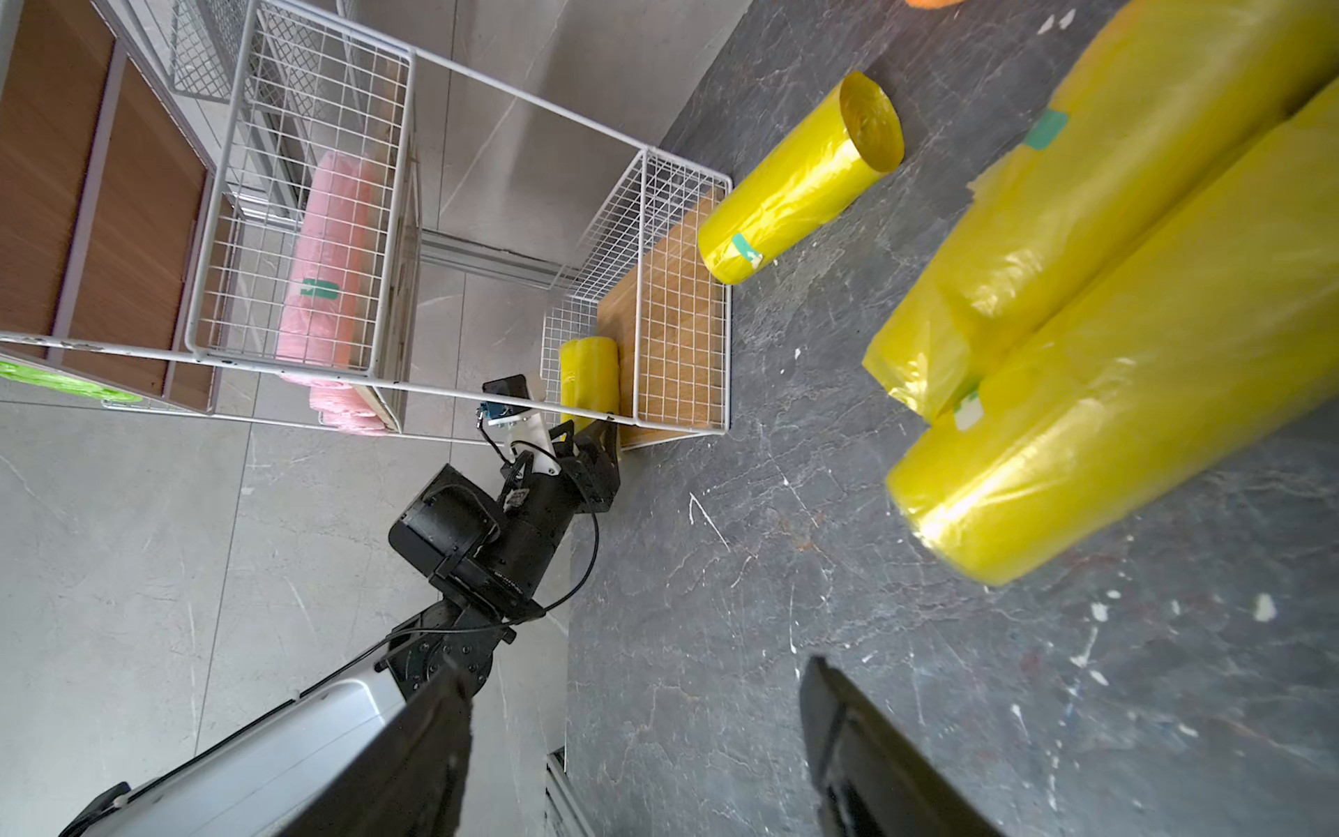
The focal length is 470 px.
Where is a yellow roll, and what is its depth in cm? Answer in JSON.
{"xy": [844, 146], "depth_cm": 23.0}
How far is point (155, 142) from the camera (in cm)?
32.8
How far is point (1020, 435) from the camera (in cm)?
14.4
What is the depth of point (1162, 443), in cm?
12.2
